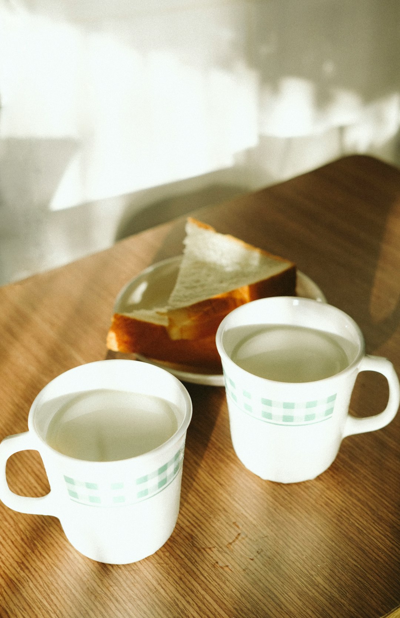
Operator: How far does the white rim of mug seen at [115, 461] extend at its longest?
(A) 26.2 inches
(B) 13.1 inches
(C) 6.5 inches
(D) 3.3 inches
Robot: D
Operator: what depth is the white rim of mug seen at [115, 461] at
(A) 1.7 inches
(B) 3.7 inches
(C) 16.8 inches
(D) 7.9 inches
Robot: C
